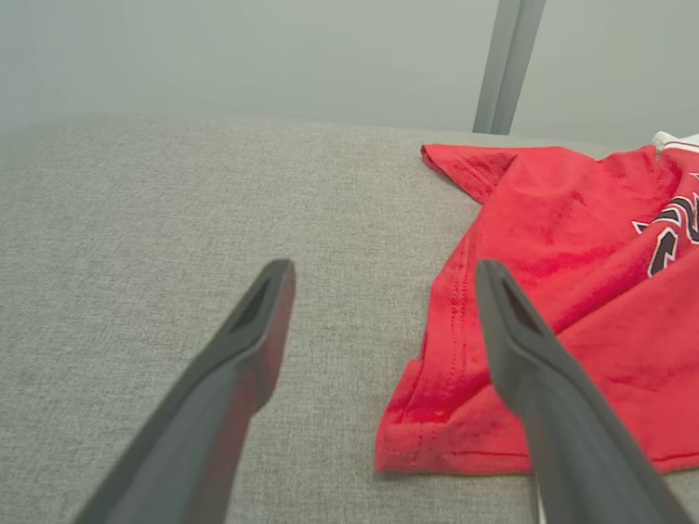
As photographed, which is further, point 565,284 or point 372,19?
point 372,19

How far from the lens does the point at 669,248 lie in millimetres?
264

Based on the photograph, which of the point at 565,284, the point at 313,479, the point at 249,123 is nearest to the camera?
the point at 313,479

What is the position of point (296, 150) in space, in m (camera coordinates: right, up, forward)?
(-0.044, 0.094, 0.384)

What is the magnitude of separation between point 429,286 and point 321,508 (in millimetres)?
128

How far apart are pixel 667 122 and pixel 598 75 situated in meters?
0.163

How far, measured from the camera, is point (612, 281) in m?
0.238

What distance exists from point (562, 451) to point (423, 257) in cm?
20.9

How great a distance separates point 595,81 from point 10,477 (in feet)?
2.807

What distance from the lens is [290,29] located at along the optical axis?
0.681 m

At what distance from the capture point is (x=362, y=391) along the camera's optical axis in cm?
20.3

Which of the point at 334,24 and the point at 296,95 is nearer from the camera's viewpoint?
the point at 334,24

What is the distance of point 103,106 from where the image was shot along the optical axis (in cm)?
77.1

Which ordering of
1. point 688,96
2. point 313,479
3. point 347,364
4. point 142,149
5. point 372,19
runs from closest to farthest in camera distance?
point 313,479 → point 347,364 → point 142,149 → point 372,19 → point 688,96

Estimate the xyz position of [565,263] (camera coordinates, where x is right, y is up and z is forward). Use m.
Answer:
(0.129, -0.001, 0.264)

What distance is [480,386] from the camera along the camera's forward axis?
0.192m

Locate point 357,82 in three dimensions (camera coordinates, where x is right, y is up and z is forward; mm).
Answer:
(13, 292, 726)

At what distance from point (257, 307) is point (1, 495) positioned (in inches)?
6.03

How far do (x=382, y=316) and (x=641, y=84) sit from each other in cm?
74.8

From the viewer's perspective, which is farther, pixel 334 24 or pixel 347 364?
pixel 334 24

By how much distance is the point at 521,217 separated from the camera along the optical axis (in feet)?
0.895

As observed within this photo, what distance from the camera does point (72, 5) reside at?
0.673 m

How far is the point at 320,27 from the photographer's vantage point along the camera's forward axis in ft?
2.223
